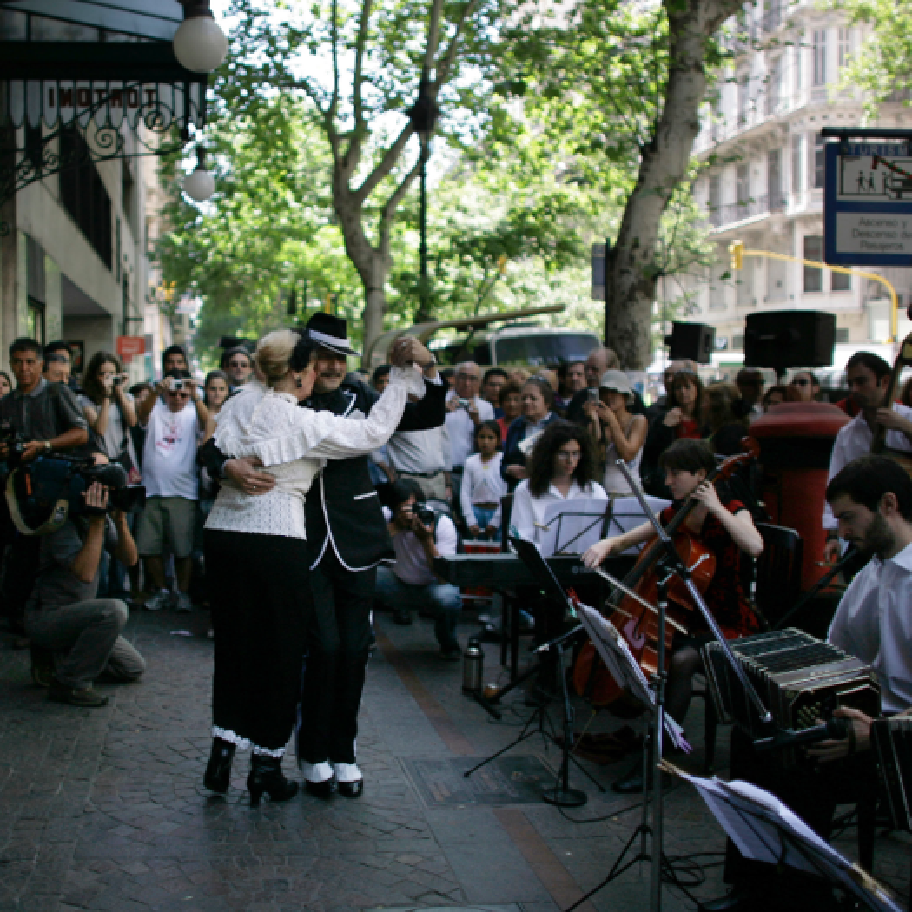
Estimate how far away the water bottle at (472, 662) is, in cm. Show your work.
Endpoints: (474, 637), (472, 693)
Physical span ~ 33.4 cm
Span in the image = sqrt((474 - 472)**2 + (693 - 637)**2) = 56 px
Focal length ~ 1110 px
Distance = focal length * physical span / span in the image = 1110 * 33.4 / 56 = 662.0 cm
